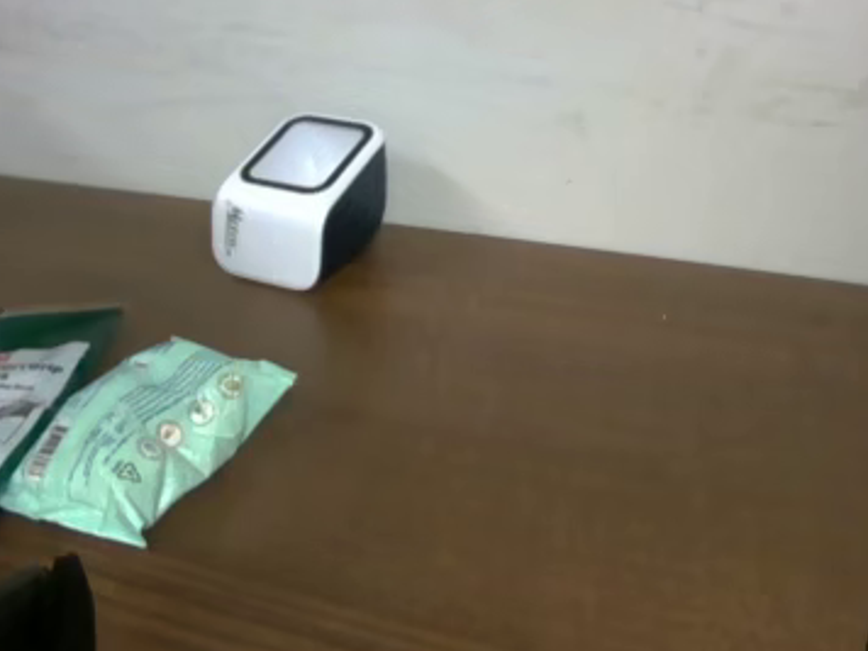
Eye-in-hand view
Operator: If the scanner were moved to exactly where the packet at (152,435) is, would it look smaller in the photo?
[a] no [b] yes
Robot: [a] no
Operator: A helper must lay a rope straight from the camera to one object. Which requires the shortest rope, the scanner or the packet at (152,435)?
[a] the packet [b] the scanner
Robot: [a] the packet
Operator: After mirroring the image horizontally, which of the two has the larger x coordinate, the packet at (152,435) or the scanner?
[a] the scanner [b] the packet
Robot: [b] the packet
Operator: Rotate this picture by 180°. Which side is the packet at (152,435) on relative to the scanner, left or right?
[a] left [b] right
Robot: [b] right
